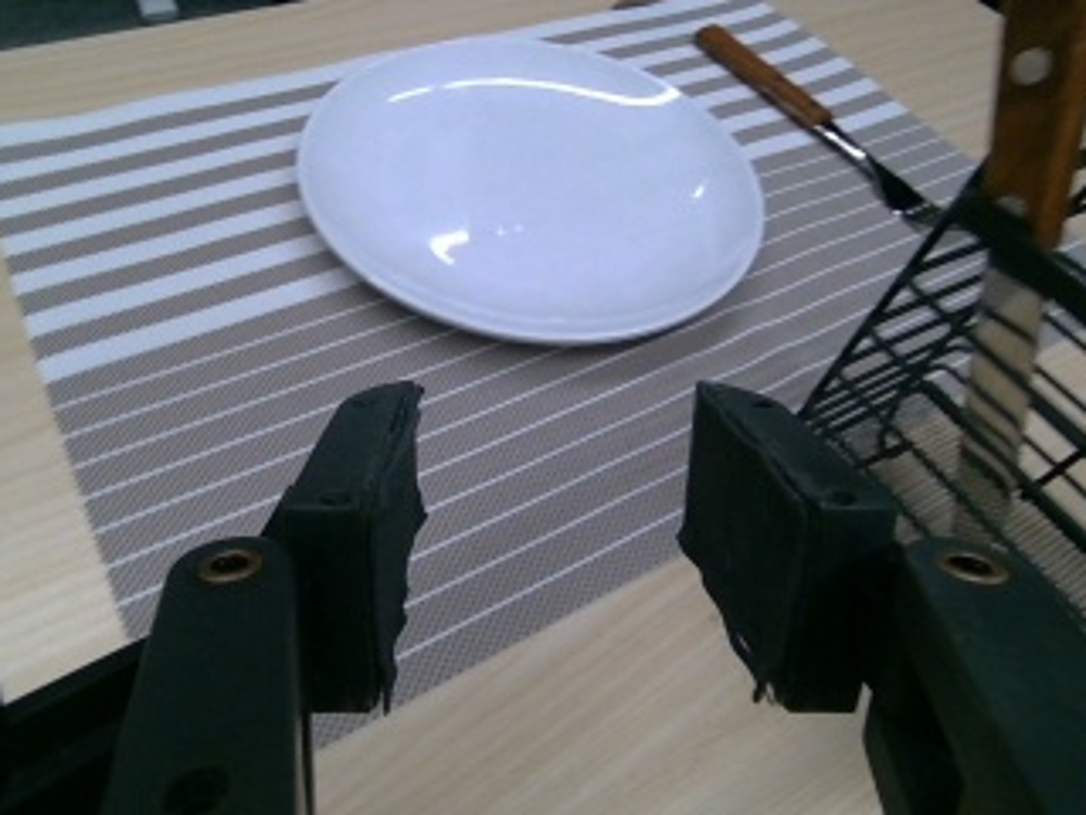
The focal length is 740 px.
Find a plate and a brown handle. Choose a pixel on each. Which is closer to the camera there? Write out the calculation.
Plate: pixel (534, 195), depth ≈ 32.6 cm
Brown handle: pixel (717, 42), depth ≈ 41.6 cm
Compare the depths: 32.6 < 41.6
Closer: plate
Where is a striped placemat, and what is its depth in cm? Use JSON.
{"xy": [208, 331], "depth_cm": 26.9}
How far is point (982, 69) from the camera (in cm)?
44.7
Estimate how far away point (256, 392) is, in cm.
25.6
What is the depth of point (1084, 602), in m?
0.239
